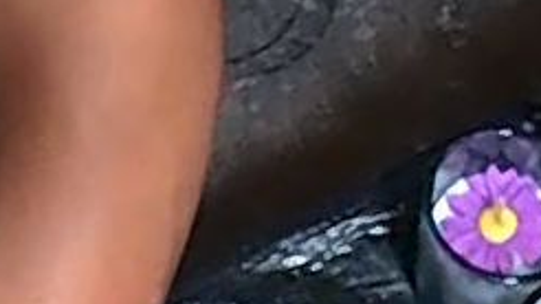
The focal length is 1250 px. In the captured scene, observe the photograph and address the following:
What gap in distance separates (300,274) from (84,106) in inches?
9.81

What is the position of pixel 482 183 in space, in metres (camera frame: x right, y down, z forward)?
(0.096, 0.014, 0.562)

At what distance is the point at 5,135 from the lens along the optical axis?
400 mm

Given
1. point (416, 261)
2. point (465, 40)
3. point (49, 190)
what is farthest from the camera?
point (465, 40)

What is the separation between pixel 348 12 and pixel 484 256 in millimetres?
980

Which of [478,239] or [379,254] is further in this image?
[379,254]

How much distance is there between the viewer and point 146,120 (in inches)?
15.56

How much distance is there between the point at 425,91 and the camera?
154.2cm

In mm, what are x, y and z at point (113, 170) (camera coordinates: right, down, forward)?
(-49, 6, 395)

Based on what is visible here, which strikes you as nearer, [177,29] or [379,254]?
[177,29]

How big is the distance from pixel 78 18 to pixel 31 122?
0.036 metres

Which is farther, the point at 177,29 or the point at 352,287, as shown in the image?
the point at 352,287

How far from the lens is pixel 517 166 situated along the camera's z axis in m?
0.560

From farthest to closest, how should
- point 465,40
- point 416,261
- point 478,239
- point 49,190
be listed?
point 465,40, point 416,261, point 478,239, point 49,190

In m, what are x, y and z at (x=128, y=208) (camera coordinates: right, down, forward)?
(-0.045, 0.018, 0.398)

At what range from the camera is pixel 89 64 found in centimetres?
39.3

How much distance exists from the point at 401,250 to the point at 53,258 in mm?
260

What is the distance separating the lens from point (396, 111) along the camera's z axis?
1.542m

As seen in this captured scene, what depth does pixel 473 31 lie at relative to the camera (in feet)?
4.892

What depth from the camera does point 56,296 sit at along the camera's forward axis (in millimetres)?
395

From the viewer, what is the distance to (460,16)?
149.7cm

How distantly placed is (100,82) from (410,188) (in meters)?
0.275

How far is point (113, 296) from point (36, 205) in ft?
0.124
